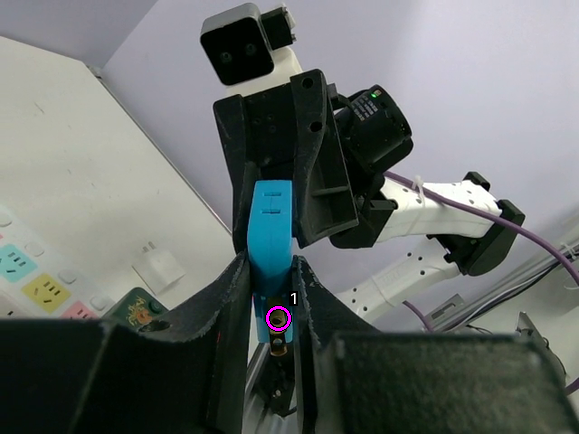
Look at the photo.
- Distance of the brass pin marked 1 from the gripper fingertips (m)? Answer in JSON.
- {"result_m": 0.024}
